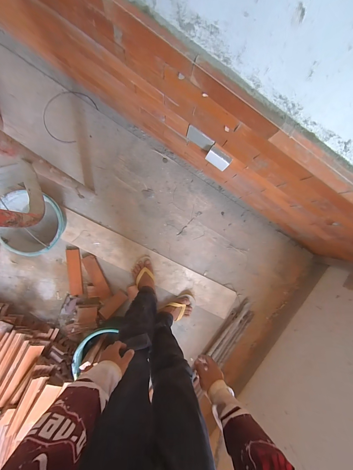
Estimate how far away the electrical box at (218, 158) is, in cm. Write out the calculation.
Endpoints: (208, 151), (228, 166)
Physical size ~ 9.4 cm
Apparent size = sqrt((228 - 208)**2 + (166 - 151)**2) = 25 px
Focal length ~ 210 px
Depth = focal length * physical size / apparent size = 210 * 9.4 / 25 = 79.0 cm
